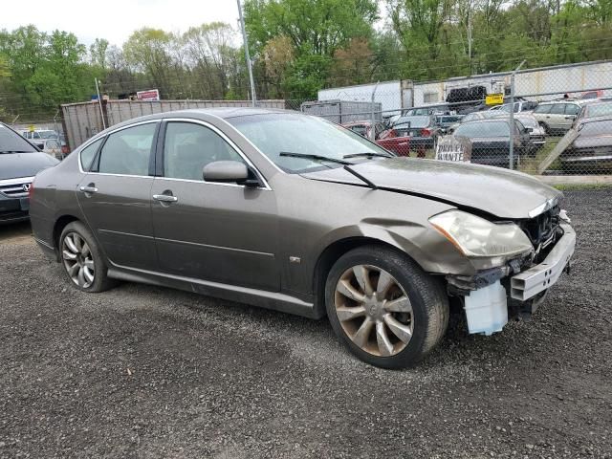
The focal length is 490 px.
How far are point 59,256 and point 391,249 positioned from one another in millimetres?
3661

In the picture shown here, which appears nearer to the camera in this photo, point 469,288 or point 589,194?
point 469,288

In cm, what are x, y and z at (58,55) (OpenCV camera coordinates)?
(-3365, -2362, 6619)

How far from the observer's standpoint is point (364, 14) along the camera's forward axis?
6372 centimetres

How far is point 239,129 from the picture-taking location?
11.5 ft

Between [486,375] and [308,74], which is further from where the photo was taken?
[308,74]

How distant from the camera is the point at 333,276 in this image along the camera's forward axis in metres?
2.96

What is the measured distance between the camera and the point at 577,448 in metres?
2.15

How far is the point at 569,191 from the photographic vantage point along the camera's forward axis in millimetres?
8203

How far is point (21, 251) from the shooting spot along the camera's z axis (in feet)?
21.4

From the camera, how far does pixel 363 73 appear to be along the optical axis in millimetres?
53188

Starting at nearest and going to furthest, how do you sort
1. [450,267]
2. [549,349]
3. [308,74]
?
1. [450,267]
2. [549,349]
3. [308,74]

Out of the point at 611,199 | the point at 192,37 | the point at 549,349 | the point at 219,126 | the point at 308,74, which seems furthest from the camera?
the point at 192,37

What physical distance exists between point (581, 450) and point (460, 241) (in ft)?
3.51

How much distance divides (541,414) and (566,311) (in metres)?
1.37

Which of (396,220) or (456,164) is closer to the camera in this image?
(396,220)

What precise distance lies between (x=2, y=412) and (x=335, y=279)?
203 cm

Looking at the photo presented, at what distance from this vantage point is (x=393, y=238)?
2.67m

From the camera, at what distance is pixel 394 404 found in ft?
8.41

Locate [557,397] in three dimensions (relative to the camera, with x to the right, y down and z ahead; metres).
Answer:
(1.31, 0.87, 2.52)

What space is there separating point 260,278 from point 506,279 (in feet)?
5.07

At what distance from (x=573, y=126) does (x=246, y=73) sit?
50723 millimetres

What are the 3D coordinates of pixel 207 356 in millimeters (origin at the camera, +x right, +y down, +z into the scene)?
(-658, 842, 3230)
